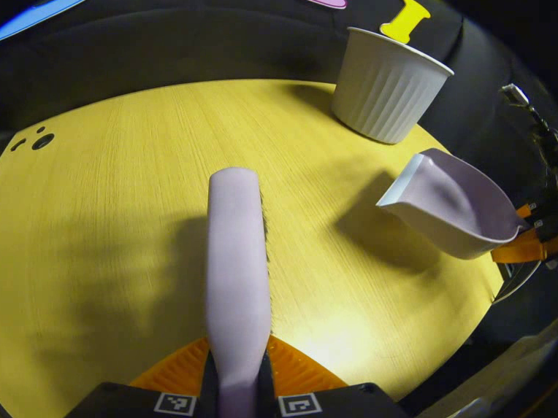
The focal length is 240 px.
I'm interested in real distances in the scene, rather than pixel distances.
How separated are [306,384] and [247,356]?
0.033 metres

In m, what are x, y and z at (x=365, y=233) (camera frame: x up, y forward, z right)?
(-0.030, 0.264, 0.104)

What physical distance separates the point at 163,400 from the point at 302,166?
0.300 m

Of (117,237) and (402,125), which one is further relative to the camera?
(402,125)

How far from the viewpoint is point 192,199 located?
0.237 meters

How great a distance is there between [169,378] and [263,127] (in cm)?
36.3

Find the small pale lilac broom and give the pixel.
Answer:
[239, 257]

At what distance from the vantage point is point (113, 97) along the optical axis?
1.201 feet

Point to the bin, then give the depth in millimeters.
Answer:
(388, 87), 297 millimeters

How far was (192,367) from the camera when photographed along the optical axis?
8.6cm

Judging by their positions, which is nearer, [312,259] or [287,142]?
[312,259]

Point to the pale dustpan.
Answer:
[451,209]

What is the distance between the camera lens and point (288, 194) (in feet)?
0.883

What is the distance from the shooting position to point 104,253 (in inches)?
6.94

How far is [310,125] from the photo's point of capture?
380 mm

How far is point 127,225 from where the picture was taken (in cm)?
20.0

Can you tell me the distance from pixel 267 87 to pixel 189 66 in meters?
0.181

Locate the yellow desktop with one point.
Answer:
(96, 257)

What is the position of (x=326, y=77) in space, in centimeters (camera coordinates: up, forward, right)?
(41.7, 55.2, 15.1)

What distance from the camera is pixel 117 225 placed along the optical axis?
197mm

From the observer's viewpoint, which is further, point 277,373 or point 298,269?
point 298,269
